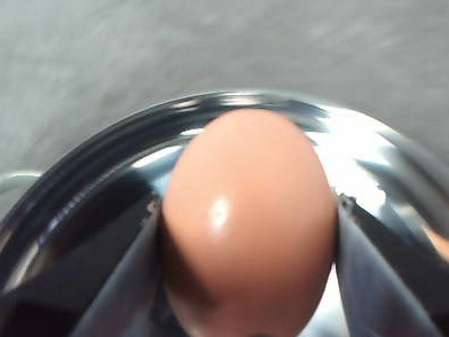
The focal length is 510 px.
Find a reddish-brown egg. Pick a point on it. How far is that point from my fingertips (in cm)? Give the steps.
Where the fingertips would meet: pixel (253, 205), depth ~ 13.4 cm
Reddish-brown egg: pixel (247, 217), depth ~ 10.6 cm
Ahead = object depth - fingertip depth = 10.6 - 13.4 = -2.8 cm
Right of the fingertips ~ -0.1 cm
Down from the fingertips ~ -0.3 cm
Distance = sqrt(ahead**2 + right**2 + down**2) = sqrt((-2.8)**2 + (-0.1)**2 + (-0.3)**2) = 2.8 cm
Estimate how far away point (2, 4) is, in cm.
52.3
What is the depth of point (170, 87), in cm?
43.8
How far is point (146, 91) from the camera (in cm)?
44.0
